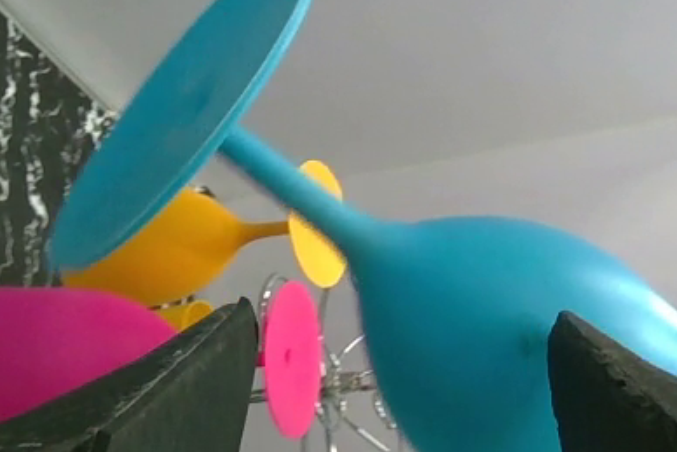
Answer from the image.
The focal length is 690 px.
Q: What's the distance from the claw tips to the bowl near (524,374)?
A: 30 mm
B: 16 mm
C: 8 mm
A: A
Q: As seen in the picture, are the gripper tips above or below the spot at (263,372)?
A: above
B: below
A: A
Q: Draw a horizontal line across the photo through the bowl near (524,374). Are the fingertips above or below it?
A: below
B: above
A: B
